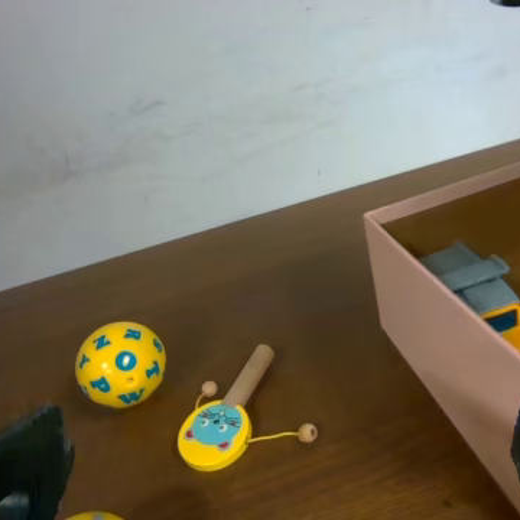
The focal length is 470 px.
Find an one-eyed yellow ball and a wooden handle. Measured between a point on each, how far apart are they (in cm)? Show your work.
One-eyed yellow ball: at (123, 353), depth ≈ 33.1 cm
Wooden handle: at (254, 369), depth ≈ 35.0 cm
Offset across the image ≈ 9.3 cm
Depth offset = 35.0 - 33.1 = 1.9 cm
Straight-line distance = √(offset across the image² + depth offset²) = √(9.3² + 1.9²) = 9.5 cm
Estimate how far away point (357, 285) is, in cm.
43.8
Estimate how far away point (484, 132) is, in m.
0.643
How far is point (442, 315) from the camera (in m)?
0.237
